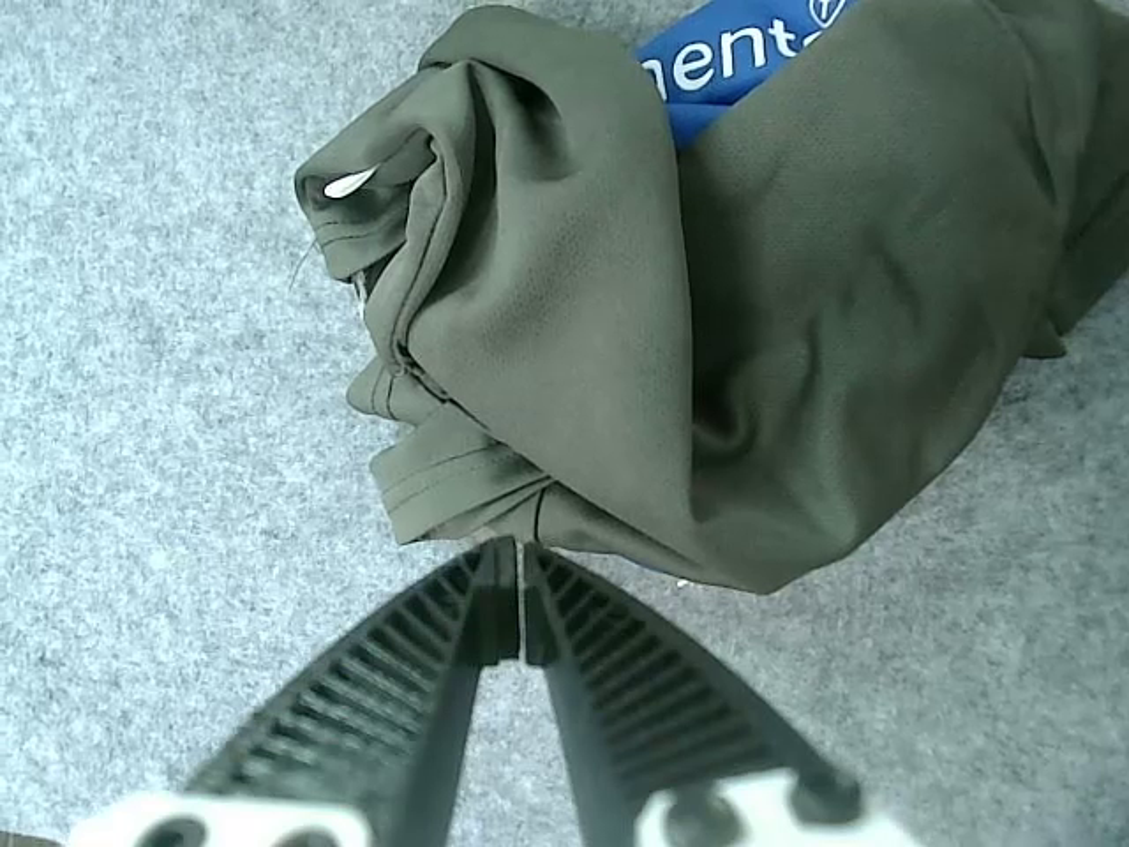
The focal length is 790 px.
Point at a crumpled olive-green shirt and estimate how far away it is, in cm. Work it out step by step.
Pixel: (759, 318)
Edges: (362, 297), (1101, 297)
Span in the image = 1101 − 362 = 739 px
Physical span ≈ 20.8 cm
Depth = focal length × physical span / span in the image = 790 × 20.8 / 739 = 22.2 cm
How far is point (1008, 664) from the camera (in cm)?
24.3
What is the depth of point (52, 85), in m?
0.34
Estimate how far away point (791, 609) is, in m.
0.26
